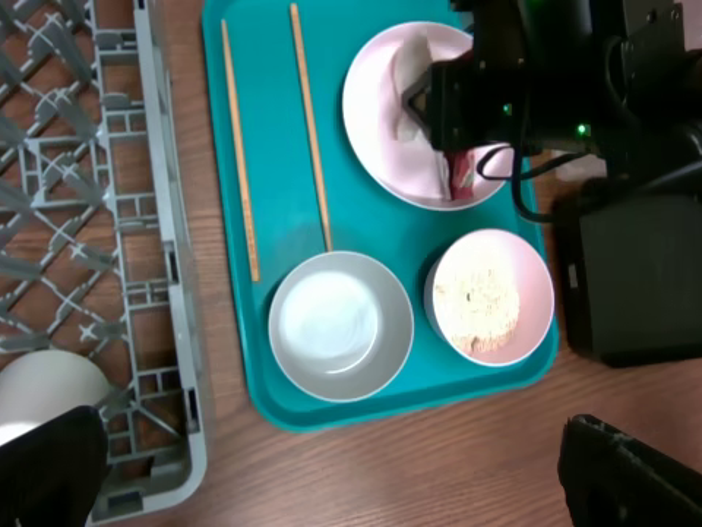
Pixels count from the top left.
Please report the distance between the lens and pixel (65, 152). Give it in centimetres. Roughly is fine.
37 cm.
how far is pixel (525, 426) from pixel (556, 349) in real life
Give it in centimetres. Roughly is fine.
8 cm.
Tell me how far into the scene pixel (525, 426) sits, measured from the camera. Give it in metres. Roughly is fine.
0.47 m.
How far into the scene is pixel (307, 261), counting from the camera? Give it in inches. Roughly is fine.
15 in.
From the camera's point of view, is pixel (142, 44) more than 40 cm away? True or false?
False.
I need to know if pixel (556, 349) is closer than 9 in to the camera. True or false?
False.
